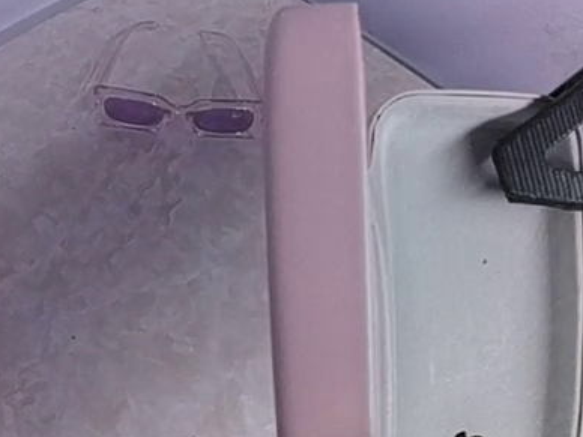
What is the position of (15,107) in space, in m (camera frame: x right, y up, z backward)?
(-0.246, 0.096, -0.422)

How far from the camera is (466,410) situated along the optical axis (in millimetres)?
148

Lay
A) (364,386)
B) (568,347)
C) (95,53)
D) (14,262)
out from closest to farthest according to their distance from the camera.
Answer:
(364,386), (568,347), (14,262), (95,53)

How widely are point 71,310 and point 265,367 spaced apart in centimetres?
13.9

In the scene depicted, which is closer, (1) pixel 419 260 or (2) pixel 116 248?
(1) pixel 419 260

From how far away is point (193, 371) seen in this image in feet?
1.117

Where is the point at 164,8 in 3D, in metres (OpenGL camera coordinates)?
(-0.140, 0.227, -0.537)

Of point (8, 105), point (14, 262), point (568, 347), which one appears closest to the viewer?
point (568, 347)

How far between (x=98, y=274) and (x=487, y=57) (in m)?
0.488

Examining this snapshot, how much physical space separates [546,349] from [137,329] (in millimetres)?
273

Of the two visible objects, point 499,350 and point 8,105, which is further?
point 8,105

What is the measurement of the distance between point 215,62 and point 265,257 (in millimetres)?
219

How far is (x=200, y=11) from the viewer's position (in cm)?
54.6

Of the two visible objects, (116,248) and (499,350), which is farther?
(116,248)

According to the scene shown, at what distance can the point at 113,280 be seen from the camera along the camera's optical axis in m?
0.362

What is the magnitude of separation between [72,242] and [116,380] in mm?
109

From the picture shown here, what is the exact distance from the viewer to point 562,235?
149 mm

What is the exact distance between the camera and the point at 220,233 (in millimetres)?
402

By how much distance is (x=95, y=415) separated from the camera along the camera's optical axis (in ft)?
1.014

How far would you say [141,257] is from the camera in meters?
0.377

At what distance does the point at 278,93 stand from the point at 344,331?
0.115ft

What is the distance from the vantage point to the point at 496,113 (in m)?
0.149

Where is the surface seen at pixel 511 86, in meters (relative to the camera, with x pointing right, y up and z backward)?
(0.262, 0.157, -0.583)
